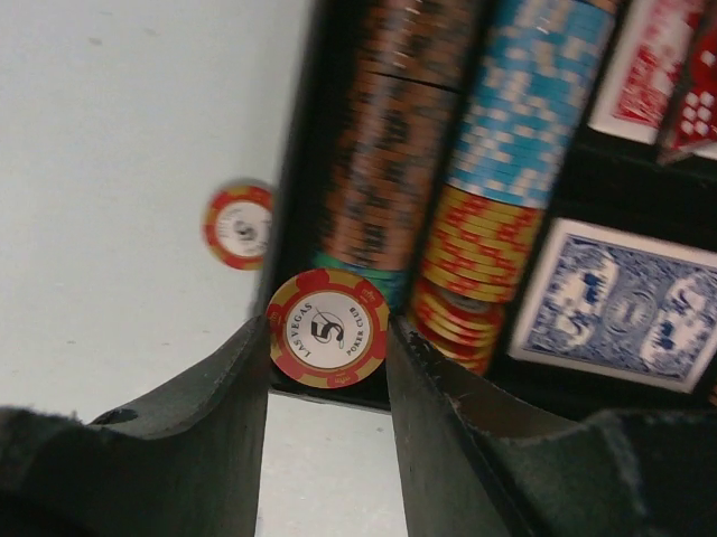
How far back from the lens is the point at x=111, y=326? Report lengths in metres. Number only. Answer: 0.23
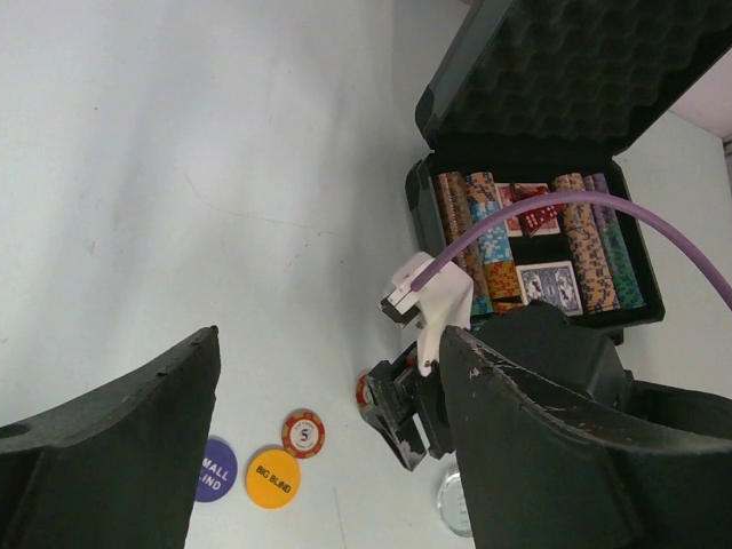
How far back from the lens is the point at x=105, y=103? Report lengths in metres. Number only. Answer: 0.42
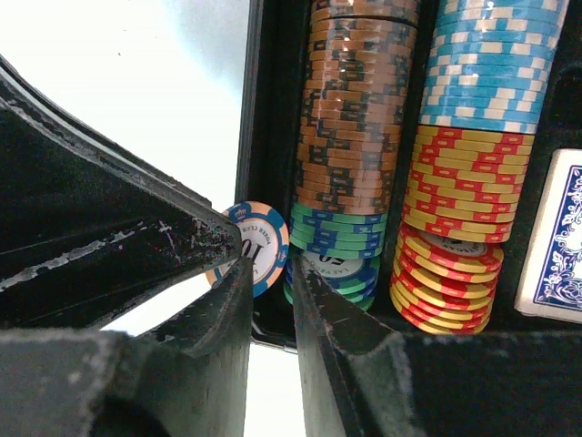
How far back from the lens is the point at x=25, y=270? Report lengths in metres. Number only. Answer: 0.10
